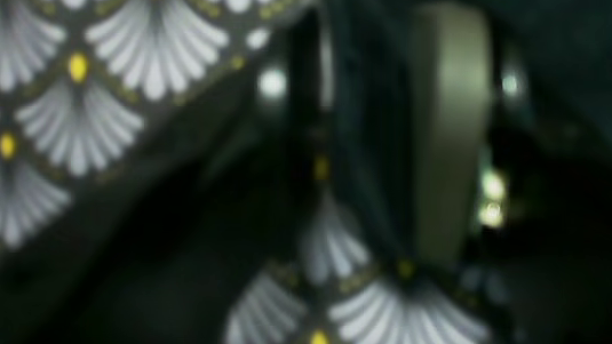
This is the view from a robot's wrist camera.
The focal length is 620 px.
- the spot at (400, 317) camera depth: 5.3 inches
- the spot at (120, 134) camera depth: 5.6 inches
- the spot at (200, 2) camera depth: 5.1 inches
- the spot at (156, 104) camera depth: 5.5 inches
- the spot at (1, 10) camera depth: 5.6 inches
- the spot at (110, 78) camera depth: 5.5 inches
